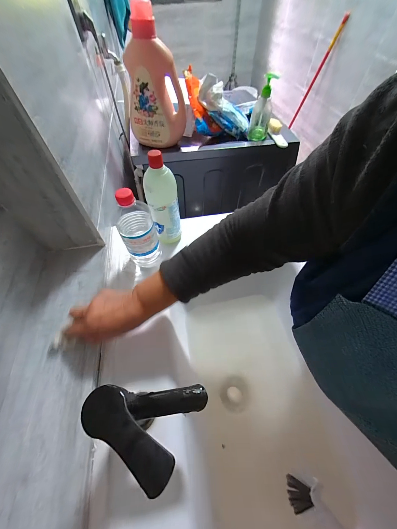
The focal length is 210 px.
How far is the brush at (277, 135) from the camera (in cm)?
69.2
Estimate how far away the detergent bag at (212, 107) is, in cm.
66.3
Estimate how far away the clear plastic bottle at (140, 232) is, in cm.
40.8
